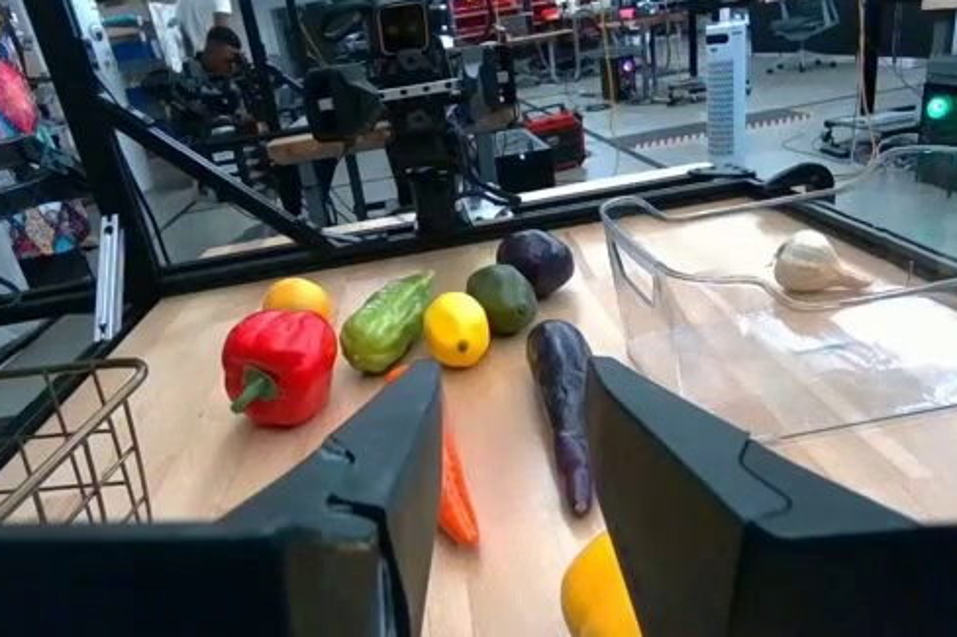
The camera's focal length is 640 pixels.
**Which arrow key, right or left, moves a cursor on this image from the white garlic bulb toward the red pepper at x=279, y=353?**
Left.

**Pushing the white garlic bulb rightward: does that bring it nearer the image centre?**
No.

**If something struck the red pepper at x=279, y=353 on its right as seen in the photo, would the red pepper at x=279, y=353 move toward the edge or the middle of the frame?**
The edge.

